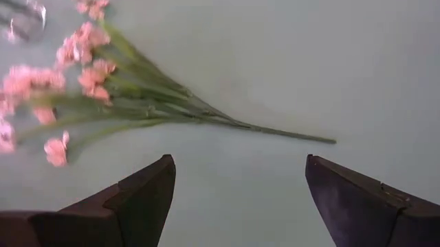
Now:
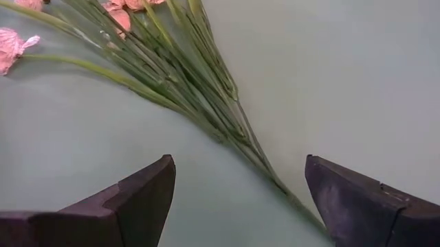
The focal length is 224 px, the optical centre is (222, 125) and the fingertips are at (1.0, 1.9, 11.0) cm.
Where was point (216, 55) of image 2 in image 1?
[167, 78]
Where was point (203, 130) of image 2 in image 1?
[186, 122]
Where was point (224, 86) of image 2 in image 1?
[181, 92]
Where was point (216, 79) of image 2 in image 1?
[175, 92]
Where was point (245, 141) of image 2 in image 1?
[211, 114]
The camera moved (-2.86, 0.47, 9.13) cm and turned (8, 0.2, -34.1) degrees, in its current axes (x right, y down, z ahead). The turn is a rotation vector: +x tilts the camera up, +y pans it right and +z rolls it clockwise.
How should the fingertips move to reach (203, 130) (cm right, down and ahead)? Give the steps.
Match in image 1: (186, 122)
Lens distortion: small
With the camera's turn undone = (186, 122) rotated by (-8, -0.2, 34.1) degrees = (184, 132)
Disparity in x = 184 − 203 = -19 px
Pixels from centre = 184 − 222 = -38 px
Depth = (focal length × move right − pixels from centre × move ahead) / disparity = (224 × (-2.86) − (-38) × 9.13) / (-19) = (-640.64 − (-346.94)) / (-19) = -293.7 / (-19) = 15.5 cm
Right of the camera = (x − centre x) × depth / focal length = (203 − 222) × 15.5 / 224 = -1.3 cm
Down from the camera = (y − centre y) × depth / focal length = (130 − 125) × 15.5 / 224 = 0.3 cm
From the fingertips = (right, down, depth) − fingertips = (-1.3, 0.3, 15.5) − (1.0, 1.9, 11.0) = (-2.3, -1.6, 4.5) cm
If I closed now, would that point be between the fingertips? no
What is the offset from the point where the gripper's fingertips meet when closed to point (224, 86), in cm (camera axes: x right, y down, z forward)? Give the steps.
Match in image 1: (181, 92)
Lens distortion: small
With the camera's turn undone = (181, 92) rotated by (-8, -0.2, 34.1) degrees = (197, 105)
Disparity in x = 197 − 224 = -27 px
Pixels from centre = 197 − 222 = -25 px
Depth = (focal length × move right − pixels from centre × move ahead) / disparity = (224 × (-2.86) − (-25) × 9.13) / (-27) = (-640.64 − (-228.25)) / (-27) = -412.39 / (-27) = 15.3 cm
Right of the camera = (x − centre x) × depth / focal length = (224 − 222) × 15.3 / 224 = 0.1 cm
Down from the camera = (y − centre y) × depth / focal length = (86 − 125) × 15.3 / 224 = -2.7 cm
From the fingertips = (right, down, depth) − fingertips = (0.1, -2.7, 15.3) − (1.0, 1.9, 11.0) = (-0.9, -4.6, 4.3) cm
If I closed now, would that point be between the fingertips? no
